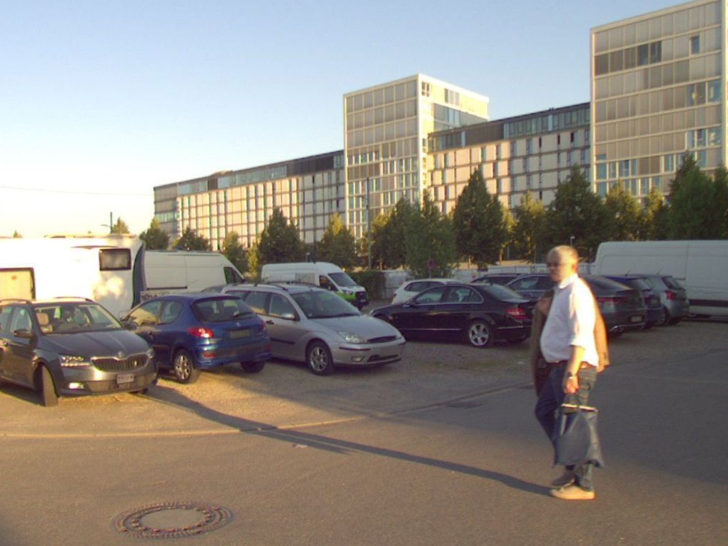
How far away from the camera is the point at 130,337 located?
10134 mm

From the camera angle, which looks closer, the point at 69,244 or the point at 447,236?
the point at 69,244

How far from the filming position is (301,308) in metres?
12.8

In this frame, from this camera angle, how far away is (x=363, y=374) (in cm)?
1237

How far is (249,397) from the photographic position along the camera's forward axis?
9.90m

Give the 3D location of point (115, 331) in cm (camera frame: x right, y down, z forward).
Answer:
(-372, 85, 1015)

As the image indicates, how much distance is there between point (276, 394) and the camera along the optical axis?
10.3m

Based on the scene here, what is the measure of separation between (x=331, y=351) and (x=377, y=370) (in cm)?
105

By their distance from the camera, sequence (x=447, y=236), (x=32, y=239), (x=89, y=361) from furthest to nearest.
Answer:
1. (x=447, y=236)
2. (x=32, y=239)
3. (x=89, y=361)

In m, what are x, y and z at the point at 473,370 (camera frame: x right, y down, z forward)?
(1.90, 1.68, 12.84)

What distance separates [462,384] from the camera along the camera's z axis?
11.2 meters

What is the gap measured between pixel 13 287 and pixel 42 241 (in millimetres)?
1075

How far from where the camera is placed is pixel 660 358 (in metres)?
14.4

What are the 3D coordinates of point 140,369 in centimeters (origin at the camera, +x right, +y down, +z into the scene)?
(-321, 134, 979)

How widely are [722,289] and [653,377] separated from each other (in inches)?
515

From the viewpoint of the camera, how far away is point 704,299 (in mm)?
23490

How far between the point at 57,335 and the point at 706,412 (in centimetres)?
825

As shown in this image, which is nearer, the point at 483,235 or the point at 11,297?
the point at 11,297

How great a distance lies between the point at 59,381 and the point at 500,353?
924cm

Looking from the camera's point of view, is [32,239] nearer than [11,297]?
No

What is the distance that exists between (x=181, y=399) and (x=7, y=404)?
8.10 feet

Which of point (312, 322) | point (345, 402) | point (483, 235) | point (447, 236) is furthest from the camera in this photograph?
point (483, 235)

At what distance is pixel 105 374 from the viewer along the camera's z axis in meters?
8.96
